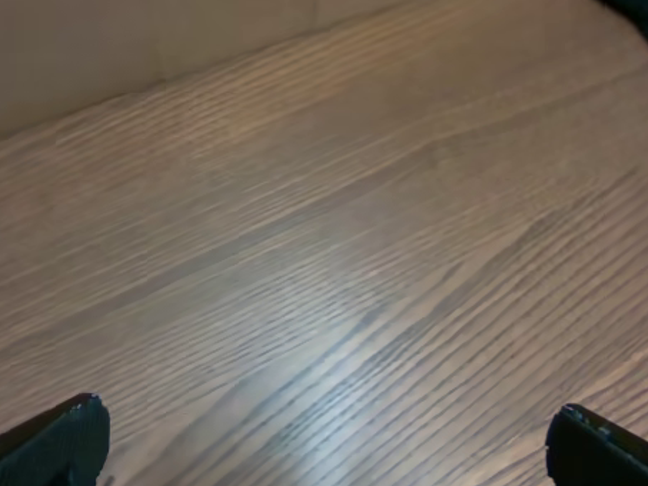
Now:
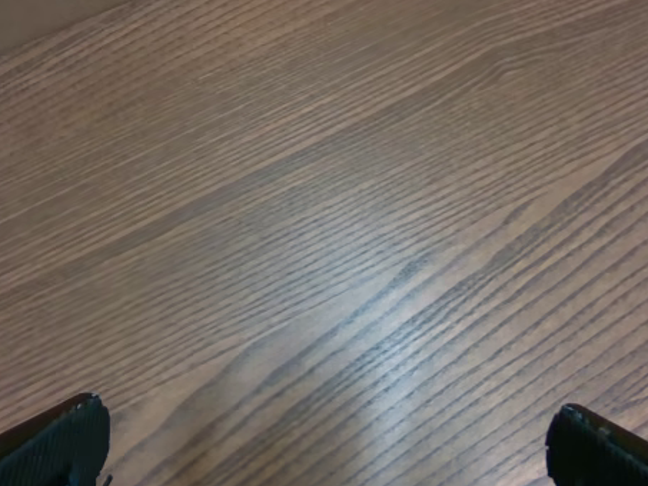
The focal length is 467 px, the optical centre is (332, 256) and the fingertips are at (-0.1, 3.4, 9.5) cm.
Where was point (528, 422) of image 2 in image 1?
[466, 440]
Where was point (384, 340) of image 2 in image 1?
[350, 376]
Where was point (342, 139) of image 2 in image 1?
[312, 211]
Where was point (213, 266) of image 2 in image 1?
[206, 316]
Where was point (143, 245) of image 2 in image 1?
[144, 298]
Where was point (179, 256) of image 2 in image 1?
[176, 307]
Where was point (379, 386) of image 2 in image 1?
[346, 414]
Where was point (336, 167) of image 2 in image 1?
[309, 234]
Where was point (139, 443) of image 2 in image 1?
[141, 471]
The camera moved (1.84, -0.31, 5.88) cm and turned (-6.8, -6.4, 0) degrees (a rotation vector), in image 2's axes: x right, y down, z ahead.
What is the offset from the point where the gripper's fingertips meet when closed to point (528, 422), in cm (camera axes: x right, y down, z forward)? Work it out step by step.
Match in image 1: (466, 440)
Lens distortion: small
With the camera's turn undone = (466, 440) rotated by (6.8, 6.4, 0) degrees = (518, 384)
Parallax in y = 384 - 422 = -38 px
Pixels from centre = 384 - 256 = 128 px
Depth = (focal length · move down - pixels from centre · move ahead) / parallax = (467 · (-0.31) - 128 · 5.88) / (-38) = (-144.77 - 752.64) / (-38) = -897.41 / (-38) = 23.6 cm
Right of the camera = (x - centre x) · depth / focal length = (528 - 332) · 23.6 / 467 = 9.9 cm
Down from the camera = (y - centre y) · depth / focal length = (422 - 256) · 23.6 / 467 = 8.4 cm
Offset = (right, down, depth) - fingertips = (9.9, 8.4, 23.6) - (-0.1, 3.4, 9.5) = (10.0, 5.0, 14.1) cm
Between the fingers? no
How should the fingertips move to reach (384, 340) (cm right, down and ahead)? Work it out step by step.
Match in image 1: (350, 376)
Lens distortion: small
With the camera's turn undone = (350, 376) rotated by (6.8, 6.4, 0) degrees = (402, 319)
Parallax in y = 319 - 340 = -21 px
Pixels from centre = 319 - 256 = 63 px
Depth = (focal length · move down - pixels from centre · move ahead) / parallax = (467 · (-0.31) - 63 · 5.88) / (-21) = (-144.77 - 370.44) / (-21) = -515.21 / (-21) = 24.5 cm
Right of the camera = (x - centre x) · depth / focal length = (384 - 332) · 24.5 / 467 = 2.7 cm
Down from the camera = (y - centre y) · depth / focal length = (340 - 256) · 24.5 / 467 = 4.4 cm
Offset = (right, down, depth) - fingertips = (2.7, 4.4, 24.5) - (-0.1, 3.4, 9.5) = (2.8, 1.0, 15.0) cm
Between the fingers? no
